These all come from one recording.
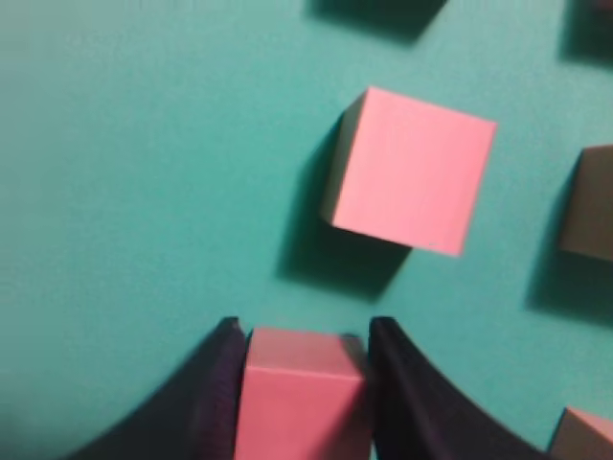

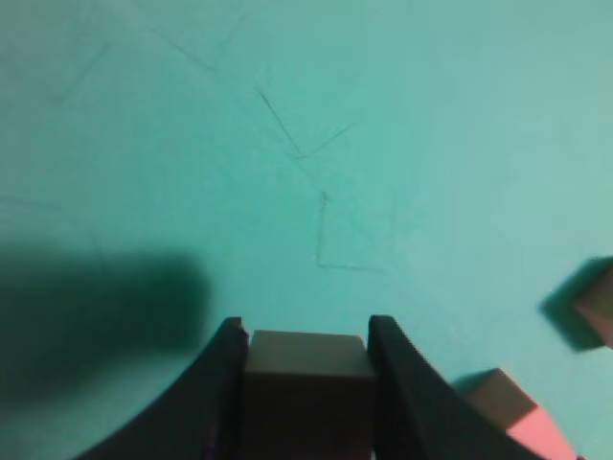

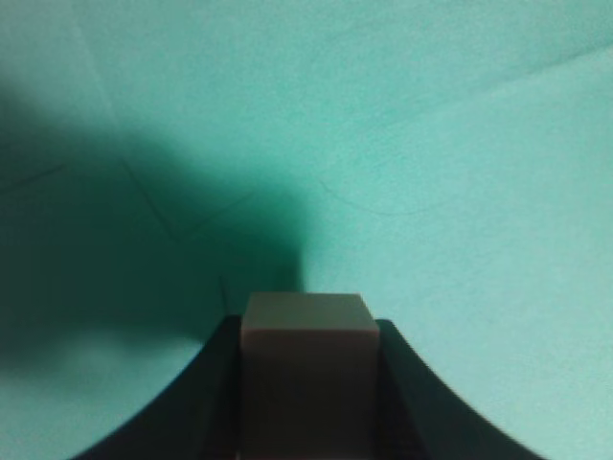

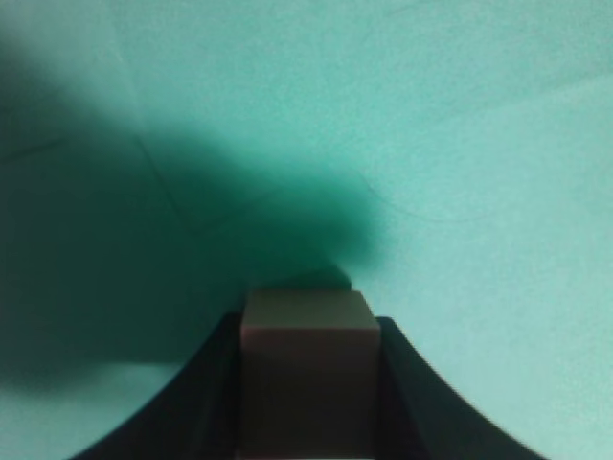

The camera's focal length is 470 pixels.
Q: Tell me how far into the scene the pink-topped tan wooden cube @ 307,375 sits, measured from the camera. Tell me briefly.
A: Maybe 9.7 cm.
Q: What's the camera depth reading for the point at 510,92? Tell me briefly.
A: 11.2 cm from the camera.
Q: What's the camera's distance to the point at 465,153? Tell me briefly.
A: Roughly 11.4 cm from the viewpoint.
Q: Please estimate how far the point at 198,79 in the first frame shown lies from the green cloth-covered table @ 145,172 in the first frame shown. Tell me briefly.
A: Roughly 2.6 cm.
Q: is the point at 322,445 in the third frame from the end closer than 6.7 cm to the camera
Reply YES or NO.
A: NO.
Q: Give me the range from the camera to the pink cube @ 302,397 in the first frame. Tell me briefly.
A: Around 9.5 cm.
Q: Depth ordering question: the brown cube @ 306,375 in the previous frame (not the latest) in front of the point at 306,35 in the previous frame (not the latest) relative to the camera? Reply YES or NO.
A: YES.
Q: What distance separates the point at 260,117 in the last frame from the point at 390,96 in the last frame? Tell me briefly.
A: About 3.1 cm.
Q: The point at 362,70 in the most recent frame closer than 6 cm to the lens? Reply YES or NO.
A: NO.
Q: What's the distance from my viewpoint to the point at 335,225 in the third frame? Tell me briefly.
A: The point at 335,225 in the third frame sits about 13.9 cm away.
